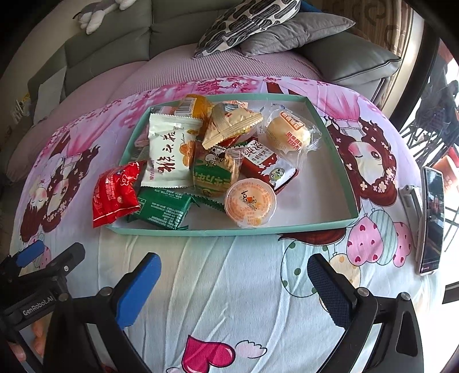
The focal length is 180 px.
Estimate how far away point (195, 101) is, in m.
0.213
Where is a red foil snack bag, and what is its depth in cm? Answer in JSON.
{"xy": [116, 192], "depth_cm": 15.8}
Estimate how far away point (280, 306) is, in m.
0.147
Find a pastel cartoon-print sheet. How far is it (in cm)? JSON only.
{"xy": [229, 287], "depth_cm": 16.0}
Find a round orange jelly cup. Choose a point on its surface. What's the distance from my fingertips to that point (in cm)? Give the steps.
Where the fingertips would meet: at (234, 251), depth ~ 12.9 cm
Round orange jelly cup: at (251, 202), depth ~ 16.0 cm
Forward = object depth - fingertip depth = 16.0 - 12.9 = 3.1 cm
Right of the fingertips ~ 1.6 cm
Down from the fingertips ~ -3.7 cm
Straight-line distance = sqrt(forward**2 + right**2 + down**2) = sqrt(3.1**2 + 1.6**2 + (-3.7)**2) = 5.1 cm
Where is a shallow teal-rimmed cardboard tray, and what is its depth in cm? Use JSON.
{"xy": [329, 137], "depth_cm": 20.8}
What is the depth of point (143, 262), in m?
0.091
